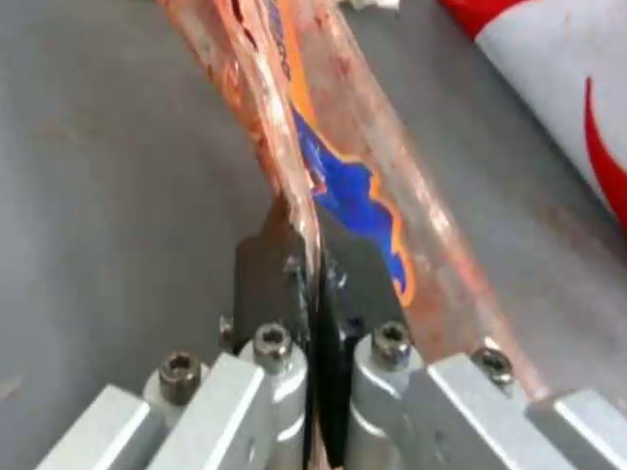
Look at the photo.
**Question:** Q: distance between pixel 25,139 and pixel 477,94 in mm?
**Answer:** ~268 millimetres

**Question:** For pixel 556,333 and pixel 66,188, which is farther from the camera?
**Answer:** pixel 556,333

**Question:** What's the distance to pixel 268,82 from the camera position in mm?
**Answer:** ~129 millimetres

**Question:** Measure how far pixel 66,188 and pixel 268,82 are from each other. I need it in mm.
**Answer:** ~69 millimetres

